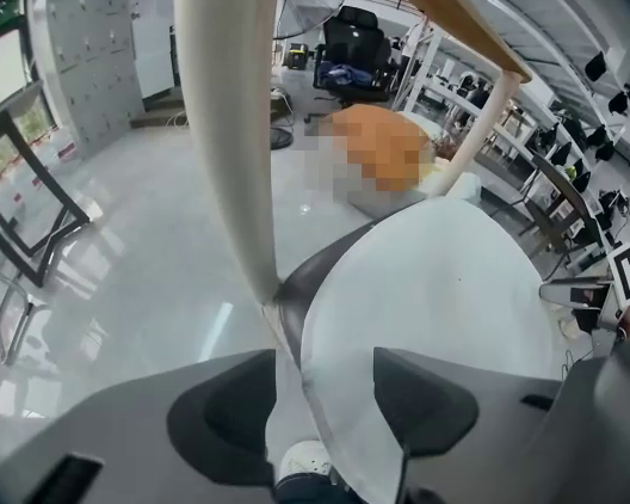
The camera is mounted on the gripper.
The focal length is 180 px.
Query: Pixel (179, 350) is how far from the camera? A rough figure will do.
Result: 19 inches.
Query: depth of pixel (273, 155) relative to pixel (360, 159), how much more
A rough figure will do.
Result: 18 inches.
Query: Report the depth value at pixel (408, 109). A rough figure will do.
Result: 41 inches.
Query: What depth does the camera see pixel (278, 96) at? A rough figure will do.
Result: 59 inches.
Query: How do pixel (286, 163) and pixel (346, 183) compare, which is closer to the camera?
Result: Pixel (346, 183).
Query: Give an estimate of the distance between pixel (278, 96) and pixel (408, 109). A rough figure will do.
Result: 49 inches.
